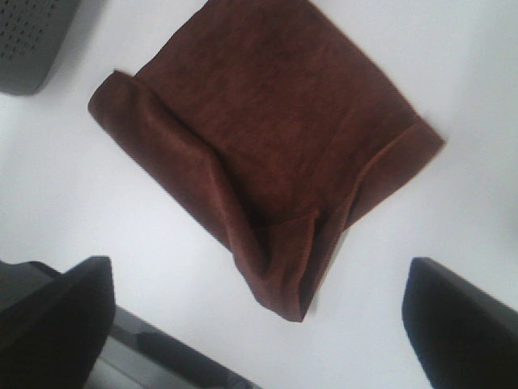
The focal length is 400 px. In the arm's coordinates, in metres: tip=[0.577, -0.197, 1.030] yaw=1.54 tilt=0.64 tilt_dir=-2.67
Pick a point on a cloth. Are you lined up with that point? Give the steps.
Cloth: pixel (260, 117)
Going straight down, the gripper lands at: (349, 266)
Error right in the picture ≈ -0.076 m
Error up in the picture ≈ 0.140 m
Picture right, in the arm's axes = (cos(yaw), sin(yaw)) = (cos(1.54), sin(1.54)) = (0.031, 1.000)
Picture up, in the arm's axes = (-sin(yaw), cos(yaw)) = (-1.000, 0.031)
Move = error right * picture right + error up * picture up = -0.076 * (0.031, 1.000) + 0.140 * (-1.000, 0.031) = (-0.142, -0.072) m
Goal = tip + move = (0.577, -0.197) + (-0.142, -0.072) = (0.435, -0.269) m
Distance to move = sqrt((-0.142)^2 + (-0.072)^2) = 0.159 m
Lined up (within 0.02 m)? 0.159 >= 0.02, so no
